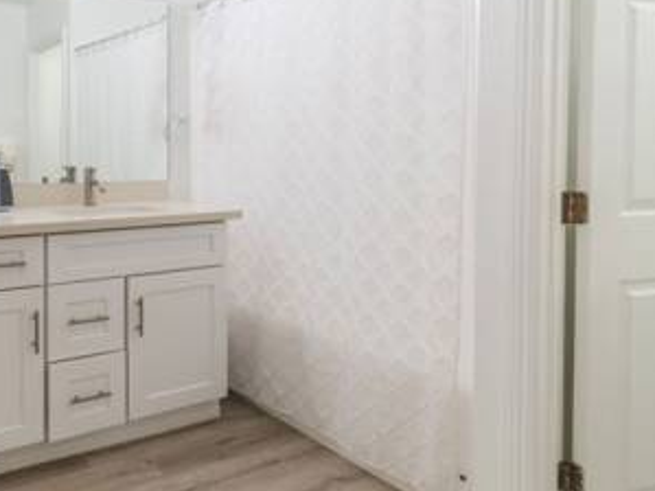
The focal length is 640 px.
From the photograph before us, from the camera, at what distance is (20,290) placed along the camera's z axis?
193cm

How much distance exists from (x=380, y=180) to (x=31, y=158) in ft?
4.59

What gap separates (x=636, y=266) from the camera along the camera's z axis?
77.2 inches

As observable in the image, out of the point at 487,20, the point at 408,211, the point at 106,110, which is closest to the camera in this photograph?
the point at 487,20

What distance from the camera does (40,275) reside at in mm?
1979

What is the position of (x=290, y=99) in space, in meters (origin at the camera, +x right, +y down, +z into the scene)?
(-0.17, -0.60, 2.61)

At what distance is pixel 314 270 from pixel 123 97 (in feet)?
3.78

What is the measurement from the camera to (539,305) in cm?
186

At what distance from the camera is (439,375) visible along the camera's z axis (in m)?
2.25

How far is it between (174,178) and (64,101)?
681mm

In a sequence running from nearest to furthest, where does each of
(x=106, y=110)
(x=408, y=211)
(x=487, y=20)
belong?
(x=487, y=20) < (x=408, y=211) < (x=106, y=110)

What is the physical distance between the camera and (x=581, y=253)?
1.89 meters

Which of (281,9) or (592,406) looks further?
(281,9)

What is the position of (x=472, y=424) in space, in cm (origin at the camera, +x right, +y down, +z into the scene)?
(35, 48, 208)

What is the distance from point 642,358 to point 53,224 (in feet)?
5.56

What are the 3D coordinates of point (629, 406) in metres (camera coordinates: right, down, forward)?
(0.71, 0.39, 2.01)

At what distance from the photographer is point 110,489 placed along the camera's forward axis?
2081 millimetres

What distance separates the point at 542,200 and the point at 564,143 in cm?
16

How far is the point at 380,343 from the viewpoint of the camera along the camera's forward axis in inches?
95.1

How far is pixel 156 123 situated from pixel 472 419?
178 cm

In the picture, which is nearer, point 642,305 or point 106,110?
point 642,305

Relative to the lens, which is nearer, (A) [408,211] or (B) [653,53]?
(B) [653,53]

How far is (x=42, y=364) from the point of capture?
2018mm
